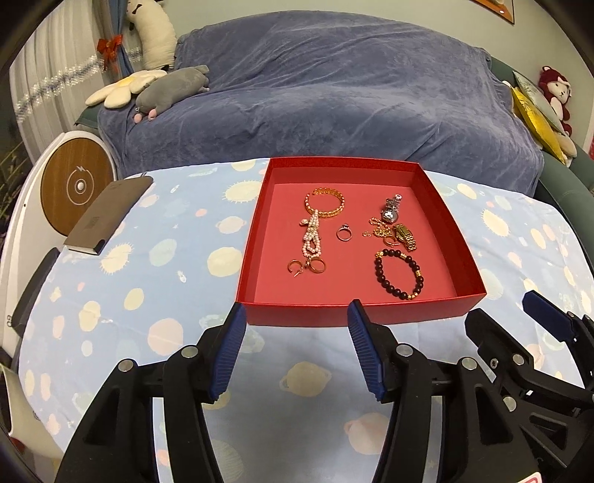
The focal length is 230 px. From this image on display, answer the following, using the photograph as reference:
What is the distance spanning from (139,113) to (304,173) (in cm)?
106.8

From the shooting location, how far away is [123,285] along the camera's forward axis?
24.8 centimetres

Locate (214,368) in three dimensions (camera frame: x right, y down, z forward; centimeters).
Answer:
(-2.9, 4.1, 6.9)

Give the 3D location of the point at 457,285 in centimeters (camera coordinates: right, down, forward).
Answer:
(18.7, 4.1, 22.1)

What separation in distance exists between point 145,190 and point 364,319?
0.481 m

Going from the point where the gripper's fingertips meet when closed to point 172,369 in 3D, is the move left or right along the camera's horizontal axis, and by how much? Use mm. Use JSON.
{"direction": "left", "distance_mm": 43}

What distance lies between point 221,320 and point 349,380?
139 millimetres

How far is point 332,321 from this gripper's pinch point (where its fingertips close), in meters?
0.084

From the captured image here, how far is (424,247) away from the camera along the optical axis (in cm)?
26.9

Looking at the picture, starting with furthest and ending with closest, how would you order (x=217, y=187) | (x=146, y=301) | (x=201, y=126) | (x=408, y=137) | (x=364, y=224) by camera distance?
(x=201, y=126) > (x=408, y=137) > (x=217, y=187) > (x=364, y=224) > (x=146, y=301)

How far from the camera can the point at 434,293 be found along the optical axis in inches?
8.92

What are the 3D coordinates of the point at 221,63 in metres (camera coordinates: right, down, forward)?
(-0.455, -1.099, 0.967)

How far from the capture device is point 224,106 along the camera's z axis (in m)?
0.743

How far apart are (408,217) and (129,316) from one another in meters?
0.399

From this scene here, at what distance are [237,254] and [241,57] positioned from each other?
4.286 feet

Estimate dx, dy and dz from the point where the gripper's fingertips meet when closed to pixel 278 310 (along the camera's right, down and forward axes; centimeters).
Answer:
(-1.6, 1.6, 5.8)

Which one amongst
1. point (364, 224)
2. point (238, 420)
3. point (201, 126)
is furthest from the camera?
point (201, 126)

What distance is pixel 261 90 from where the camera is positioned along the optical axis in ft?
2.845

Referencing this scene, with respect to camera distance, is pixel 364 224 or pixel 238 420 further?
pixel 364 224

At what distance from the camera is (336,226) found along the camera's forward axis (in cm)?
30.0

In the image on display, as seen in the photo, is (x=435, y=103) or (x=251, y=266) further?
(x=435, y=103)

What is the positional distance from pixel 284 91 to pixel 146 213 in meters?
0.803

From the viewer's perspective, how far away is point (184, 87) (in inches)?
32.69

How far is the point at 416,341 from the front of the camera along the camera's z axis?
196 mm

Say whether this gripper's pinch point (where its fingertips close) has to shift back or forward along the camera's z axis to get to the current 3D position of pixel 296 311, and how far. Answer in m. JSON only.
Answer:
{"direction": "forward", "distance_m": 0.058}

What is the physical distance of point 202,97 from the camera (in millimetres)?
852
